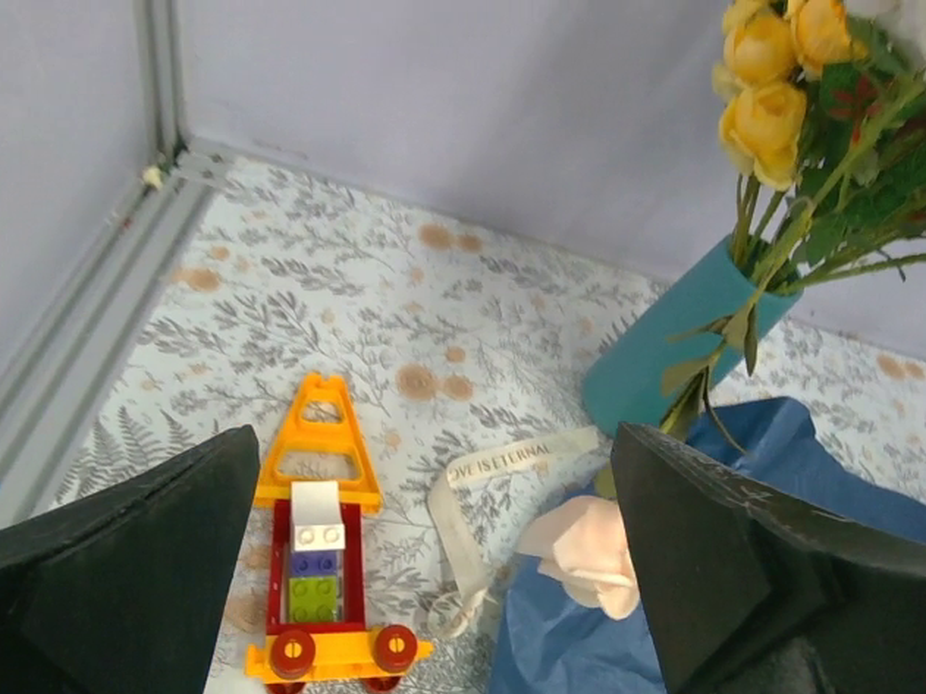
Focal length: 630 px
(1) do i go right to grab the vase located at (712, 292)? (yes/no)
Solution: Yes.
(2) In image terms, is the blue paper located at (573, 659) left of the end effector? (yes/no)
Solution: No.
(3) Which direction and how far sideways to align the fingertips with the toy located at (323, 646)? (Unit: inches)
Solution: left by 3
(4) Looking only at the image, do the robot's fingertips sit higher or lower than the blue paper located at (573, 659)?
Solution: Higher.
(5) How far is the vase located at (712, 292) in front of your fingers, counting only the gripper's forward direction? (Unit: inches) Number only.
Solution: 10
